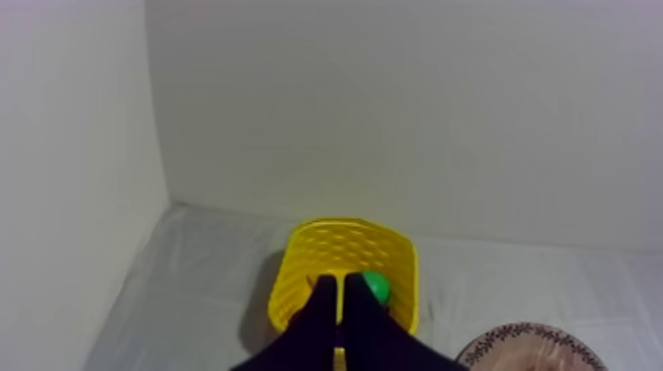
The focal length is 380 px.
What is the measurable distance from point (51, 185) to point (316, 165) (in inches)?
16.56

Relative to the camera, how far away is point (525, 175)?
623mm

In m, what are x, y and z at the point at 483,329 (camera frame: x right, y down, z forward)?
(0.246, 0.227, 0.553)

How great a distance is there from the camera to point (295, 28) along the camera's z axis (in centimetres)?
52.6

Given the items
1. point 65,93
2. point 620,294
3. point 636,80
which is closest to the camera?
point 65,93

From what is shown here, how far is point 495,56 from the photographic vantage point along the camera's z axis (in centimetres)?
51.9

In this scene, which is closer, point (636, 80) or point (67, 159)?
point (67, 159)

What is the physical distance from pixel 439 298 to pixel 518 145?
29.2 cm

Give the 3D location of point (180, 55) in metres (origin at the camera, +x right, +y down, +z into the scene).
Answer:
(-0.247, -0.217, 0.562)

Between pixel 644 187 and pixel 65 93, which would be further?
pixel 644 187

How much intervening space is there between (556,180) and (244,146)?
57.1cm

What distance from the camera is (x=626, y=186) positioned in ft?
2.00

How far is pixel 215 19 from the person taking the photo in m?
0.53

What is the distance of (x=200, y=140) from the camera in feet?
2.11

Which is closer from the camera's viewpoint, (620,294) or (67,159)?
(67,159)

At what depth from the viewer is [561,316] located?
22.30 inches

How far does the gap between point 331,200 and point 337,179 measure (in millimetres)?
48

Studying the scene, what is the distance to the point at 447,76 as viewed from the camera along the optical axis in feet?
1.79

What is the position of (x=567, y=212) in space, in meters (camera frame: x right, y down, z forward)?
(0.473, 0.048, 0.659)

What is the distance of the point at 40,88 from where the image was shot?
339mm

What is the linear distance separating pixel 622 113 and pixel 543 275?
0.34m

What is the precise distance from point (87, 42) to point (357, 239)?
0.50 metres

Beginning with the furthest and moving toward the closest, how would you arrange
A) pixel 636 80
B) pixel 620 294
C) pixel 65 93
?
1. pixel 620 294
2. pixel 636 80
3. pixel 65 93
